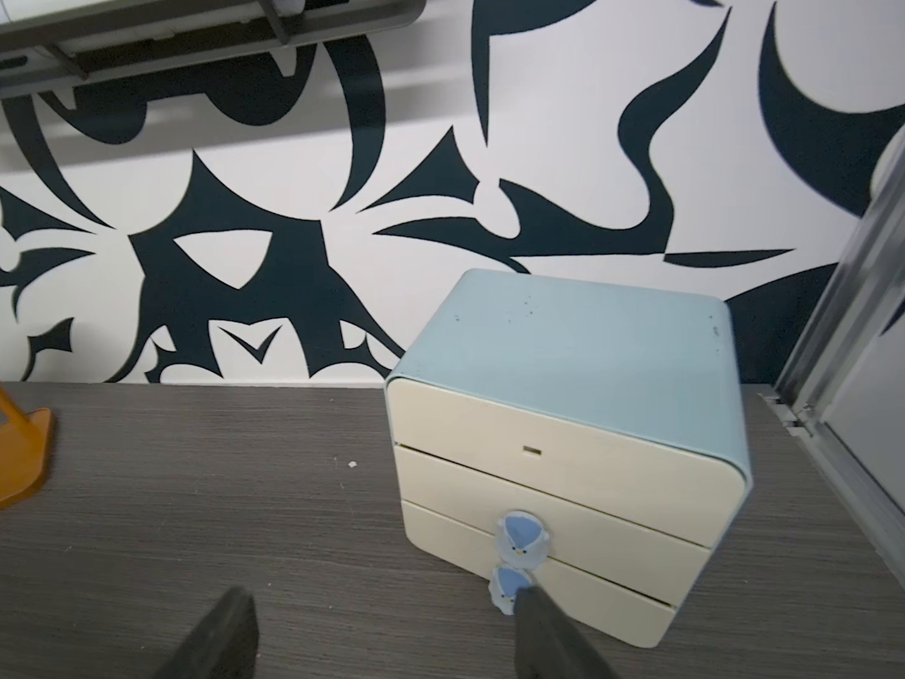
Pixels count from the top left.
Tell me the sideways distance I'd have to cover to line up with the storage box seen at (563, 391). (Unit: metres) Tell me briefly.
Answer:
Roughly 0.08 meters right.
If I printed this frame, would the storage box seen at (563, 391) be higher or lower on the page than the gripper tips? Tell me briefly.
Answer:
The storage box seen at (563, 391) is higher in the frame.
